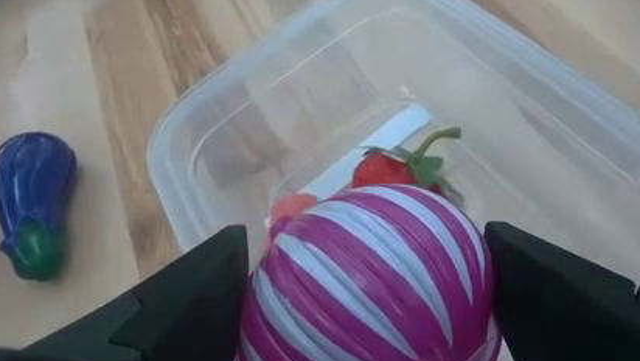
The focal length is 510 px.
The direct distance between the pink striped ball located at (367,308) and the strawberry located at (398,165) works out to 0.096 metres.
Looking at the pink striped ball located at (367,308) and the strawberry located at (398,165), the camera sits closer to the pink striped ball.
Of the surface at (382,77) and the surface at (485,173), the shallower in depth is the surface at (485,173).
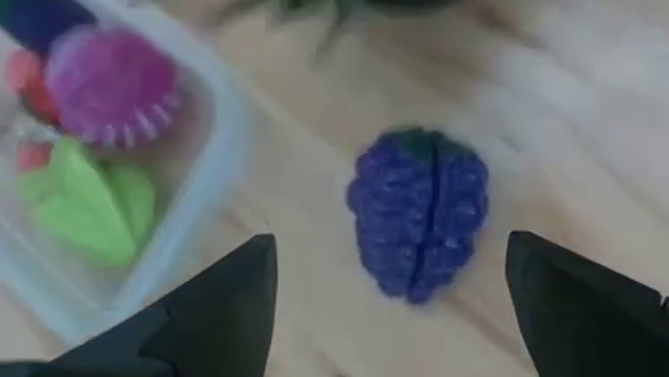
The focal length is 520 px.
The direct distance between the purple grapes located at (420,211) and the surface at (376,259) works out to 0.028 metres.
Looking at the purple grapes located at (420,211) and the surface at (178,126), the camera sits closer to the purple grapes located at (420,211).
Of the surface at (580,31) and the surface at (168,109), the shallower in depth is the surface at (580,31).
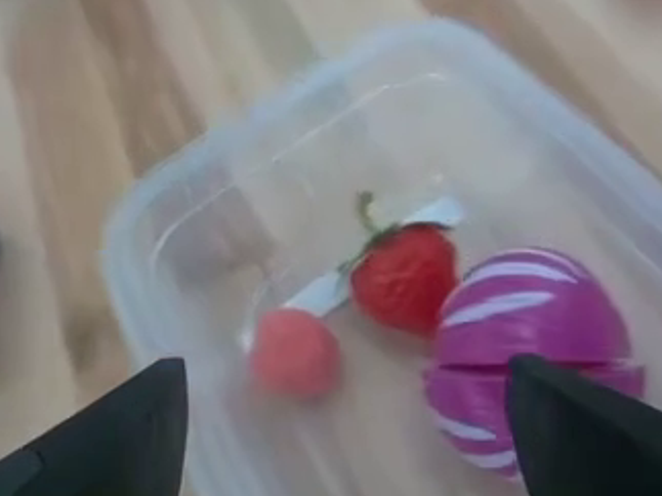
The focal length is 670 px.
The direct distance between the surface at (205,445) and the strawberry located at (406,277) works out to 0.083 metres.
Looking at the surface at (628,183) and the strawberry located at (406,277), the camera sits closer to the surface at (628,183).
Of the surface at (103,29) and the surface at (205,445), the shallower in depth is the surface at (205,445).
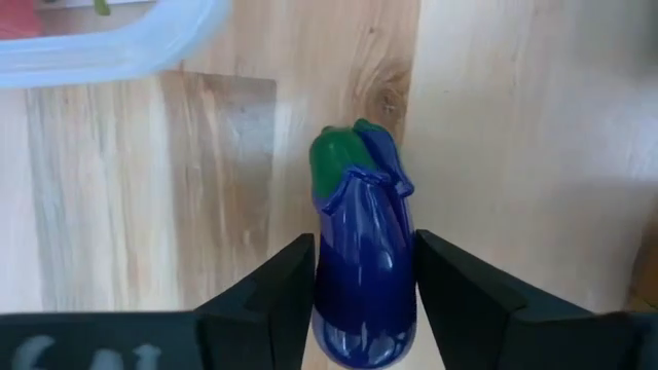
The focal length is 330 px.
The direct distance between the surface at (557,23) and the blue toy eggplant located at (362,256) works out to 0.095 metres.
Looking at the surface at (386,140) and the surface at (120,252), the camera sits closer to the surface at (386,140).
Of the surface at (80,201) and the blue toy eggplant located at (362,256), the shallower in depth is the blue toy eggplant located at (362,256).
